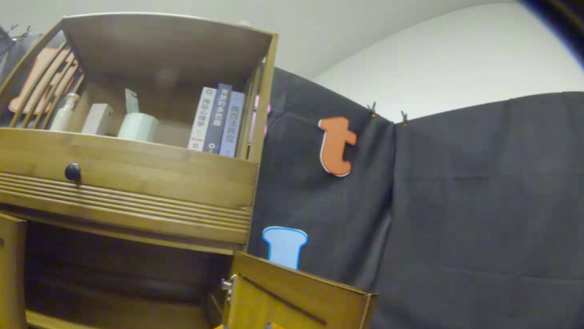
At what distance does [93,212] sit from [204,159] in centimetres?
18.5

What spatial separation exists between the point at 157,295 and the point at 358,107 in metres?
1.20

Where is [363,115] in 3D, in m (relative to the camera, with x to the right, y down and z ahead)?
(0.347, -0.275, 1.208)

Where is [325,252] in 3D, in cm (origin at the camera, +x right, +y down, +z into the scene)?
(12.4, 33.3, 83.3)

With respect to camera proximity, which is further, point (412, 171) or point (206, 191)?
point (412, 171)

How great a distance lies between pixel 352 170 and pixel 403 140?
317 mm

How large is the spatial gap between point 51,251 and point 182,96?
69.7cm

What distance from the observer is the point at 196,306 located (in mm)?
555

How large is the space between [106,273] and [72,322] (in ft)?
0.87

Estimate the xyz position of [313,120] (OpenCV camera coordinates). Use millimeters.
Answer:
(93, -207, 1059)

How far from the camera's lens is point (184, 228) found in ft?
1.06

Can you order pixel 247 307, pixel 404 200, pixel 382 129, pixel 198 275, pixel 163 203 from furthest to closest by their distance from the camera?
pixel 382 129 > pixel 404 200 > pixel 198 275 > pixel 163 203 > pixel 247 307

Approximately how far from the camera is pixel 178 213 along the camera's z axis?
0.33 metres

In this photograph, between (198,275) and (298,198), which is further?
(298,198)

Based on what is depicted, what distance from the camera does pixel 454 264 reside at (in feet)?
2.12

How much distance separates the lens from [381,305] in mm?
761

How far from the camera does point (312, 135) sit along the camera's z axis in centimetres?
101.7

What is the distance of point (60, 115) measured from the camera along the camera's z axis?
472 millimetres

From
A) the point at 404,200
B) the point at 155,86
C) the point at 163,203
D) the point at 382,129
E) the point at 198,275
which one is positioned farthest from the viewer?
the point at 382,129

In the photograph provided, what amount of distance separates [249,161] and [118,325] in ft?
1.49

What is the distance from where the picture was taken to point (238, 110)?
2.214ft

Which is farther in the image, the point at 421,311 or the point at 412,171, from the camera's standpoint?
the point at 412,171

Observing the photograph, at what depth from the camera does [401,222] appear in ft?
2.96
